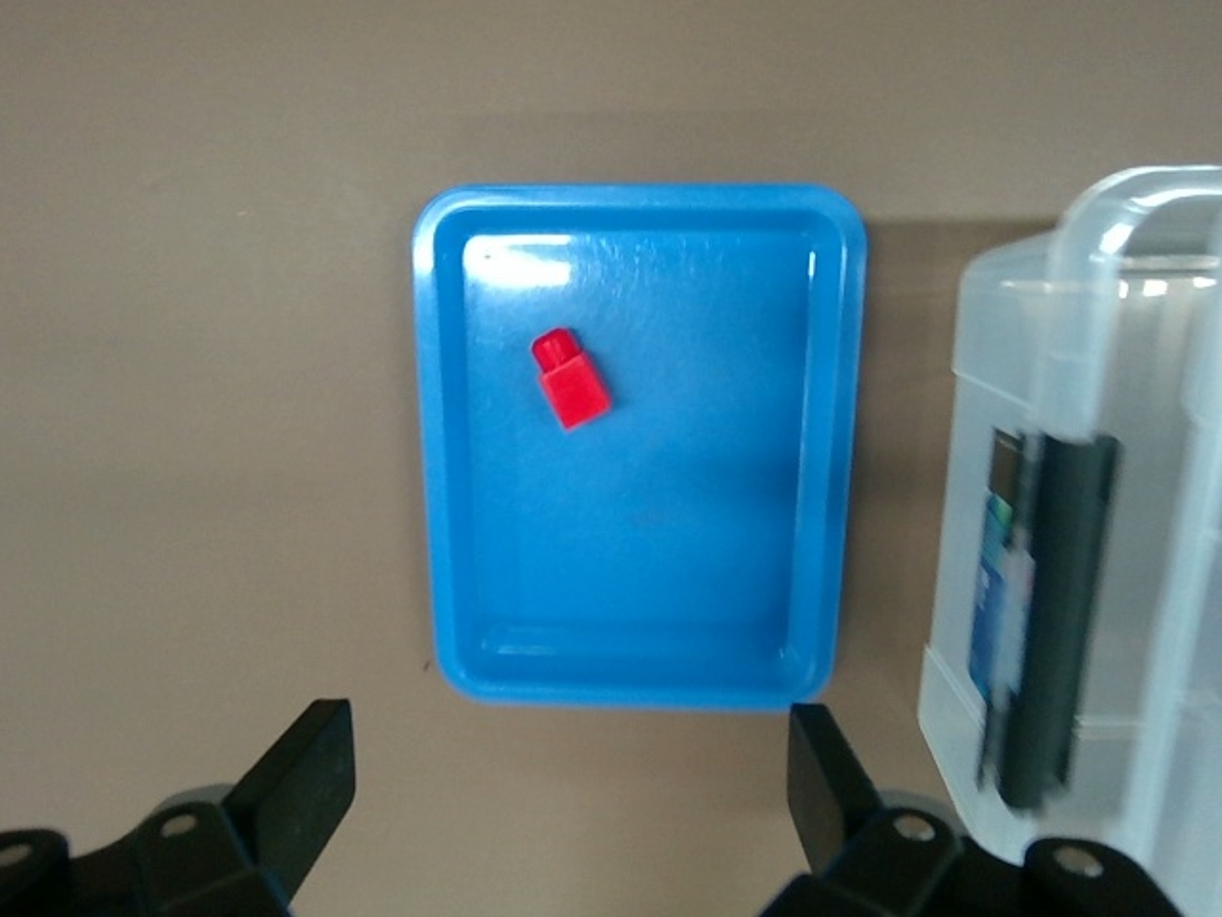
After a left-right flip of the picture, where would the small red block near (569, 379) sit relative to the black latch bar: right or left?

right

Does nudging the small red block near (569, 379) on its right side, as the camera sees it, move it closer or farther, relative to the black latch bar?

farther

